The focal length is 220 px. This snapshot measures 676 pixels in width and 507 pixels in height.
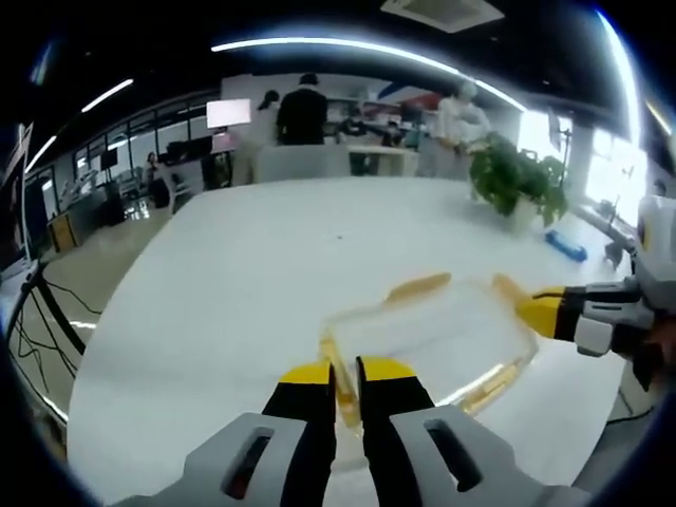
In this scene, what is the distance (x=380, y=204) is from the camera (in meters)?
0.675

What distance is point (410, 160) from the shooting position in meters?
2.790

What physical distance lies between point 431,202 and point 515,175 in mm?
325

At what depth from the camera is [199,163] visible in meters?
3.302

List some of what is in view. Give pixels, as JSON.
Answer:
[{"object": "yellow latch", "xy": [339, 377]}, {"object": "clear rectangular plastic food container", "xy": [428, 337]}]

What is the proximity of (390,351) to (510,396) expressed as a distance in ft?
0.527

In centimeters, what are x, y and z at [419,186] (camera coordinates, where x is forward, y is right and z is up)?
(95.1, 34.5, 30.4)

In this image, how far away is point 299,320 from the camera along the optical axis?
0.270 metres

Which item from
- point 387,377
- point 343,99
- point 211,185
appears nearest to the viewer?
point 387,377

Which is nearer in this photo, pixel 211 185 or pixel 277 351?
pixel 277 351

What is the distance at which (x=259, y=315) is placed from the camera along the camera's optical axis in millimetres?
273

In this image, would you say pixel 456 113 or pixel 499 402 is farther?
pixel 456 113

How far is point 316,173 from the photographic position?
992mm

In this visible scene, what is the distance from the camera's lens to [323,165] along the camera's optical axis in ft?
3.240

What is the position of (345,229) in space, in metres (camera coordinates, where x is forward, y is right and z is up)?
(0.502, 0.004, 0.053)

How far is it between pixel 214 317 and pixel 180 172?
4508 millimetres

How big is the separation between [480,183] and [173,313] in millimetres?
859

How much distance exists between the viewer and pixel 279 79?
11.804 feet
